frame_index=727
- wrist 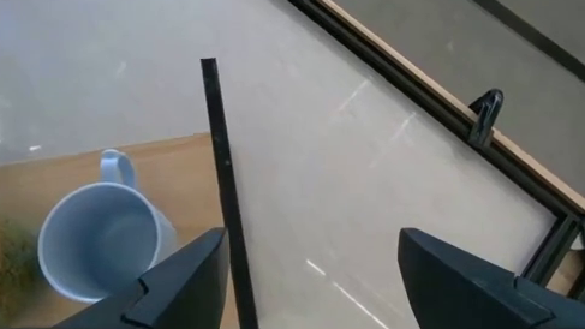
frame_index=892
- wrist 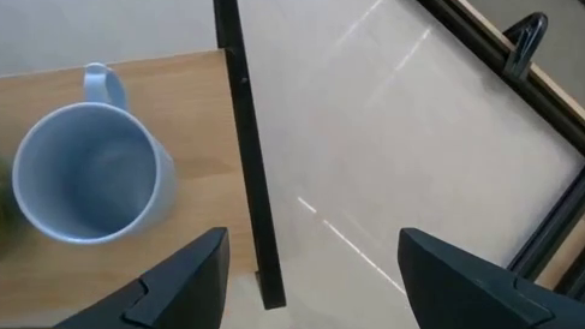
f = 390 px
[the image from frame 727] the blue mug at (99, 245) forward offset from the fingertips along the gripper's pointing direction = 8.6 inches
